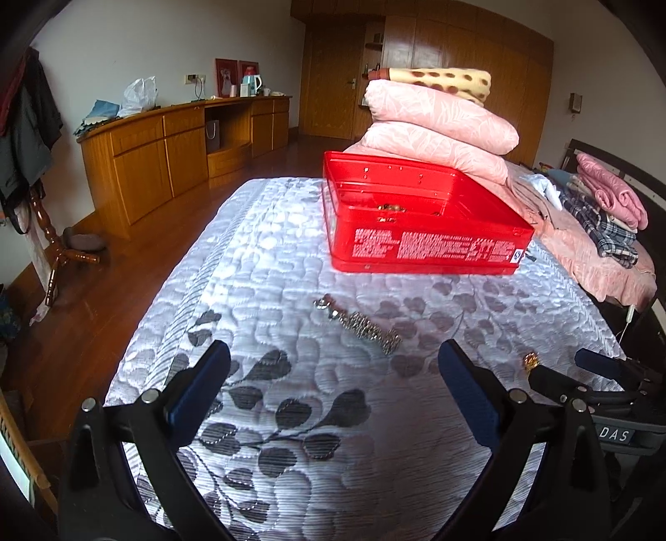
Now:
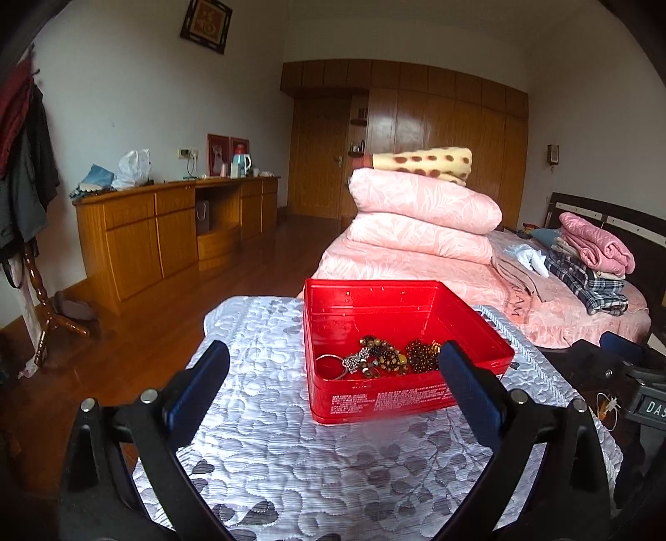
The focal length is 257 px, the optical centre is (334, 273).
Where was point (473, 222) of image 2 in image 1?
[490, 140]
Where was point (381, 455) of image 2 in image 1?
[406, 307]
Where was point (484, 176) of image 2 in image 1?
[503, 111]
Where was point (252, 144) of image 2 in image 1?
[261, 67]
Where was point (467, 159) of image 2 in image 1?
[486, 81]
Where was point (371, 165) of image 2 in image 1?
[387, 77]
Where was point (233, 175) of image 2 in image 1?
[243, 94]
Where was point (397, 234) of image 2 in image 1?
[413, 142]
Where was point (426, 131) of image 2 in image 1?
[445, 59]
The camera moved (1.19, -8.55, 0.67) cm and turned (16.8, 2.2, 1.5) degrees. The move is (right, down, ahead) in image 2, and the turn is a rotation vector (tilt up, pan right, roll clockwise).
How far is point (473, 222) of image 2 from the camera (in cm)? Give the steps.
Match in image 1: (490, 140)
Lens distortion: too large to triangulate
Estimated depth ≈ 91.9 cm
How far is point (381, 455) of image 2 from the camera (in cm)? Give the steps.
Match in image 1: (406, 307)
Lens distortion: too large to triangulate
Estimated depth ≈ 20.0 cm
